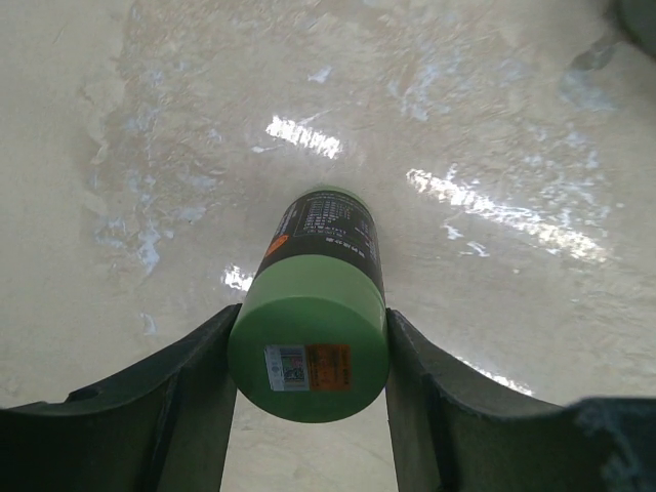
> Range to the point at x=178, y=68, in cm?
approximately 21.7 centimeters
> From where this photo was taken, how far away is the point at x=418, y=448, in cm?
approximately 8.4 centimeters
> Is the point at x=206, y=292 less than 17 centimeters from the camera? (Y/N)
N
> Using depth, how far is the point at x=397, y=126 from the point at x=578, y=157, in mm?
approximately 95 millimeters
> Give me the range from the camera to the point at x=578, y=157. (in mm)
approximately 205 millimeters
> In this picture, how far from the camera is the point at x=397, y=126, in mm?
approximately 211 millimeters
